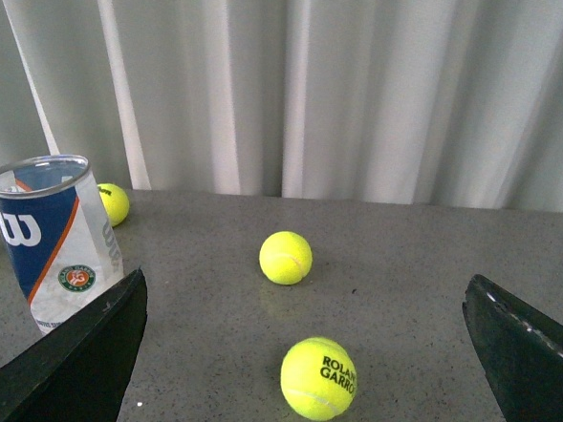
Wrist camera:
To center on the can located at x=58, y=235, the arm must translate left.
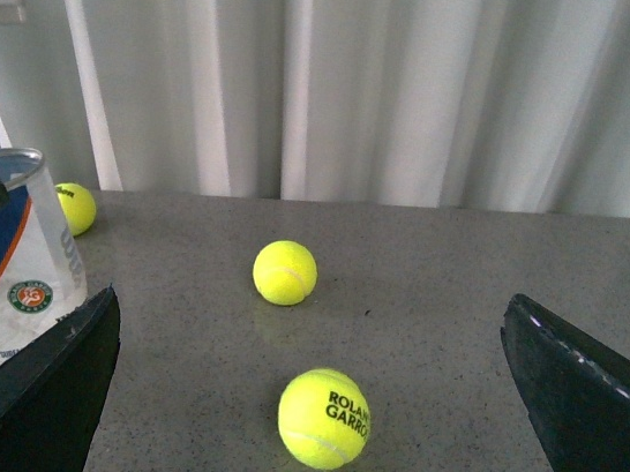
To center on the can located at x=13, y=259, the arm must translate left.
